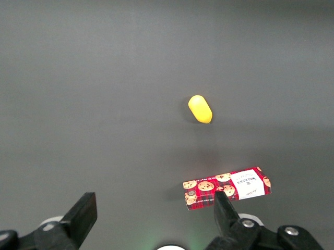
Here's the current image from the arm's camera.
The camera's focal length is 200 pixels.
Farther one, the point at column 303, row 225 or the box near column 227, row 187? The point at column 303, row 225.
The point at column 244, row 98 is how far from the camera? Write numbers in words. Fifty-seven centimetres.
the depth at the point at column 69, row 64? Write numbers in words. Fifty-five centimetres.
Is the point at column 231, row 186 less than 30 centimetres from the camera? (yes/no) No.
From the viewpoint of this shot, is the point at column 25, row 145 under 30 centimetres away? (yes/no) No.
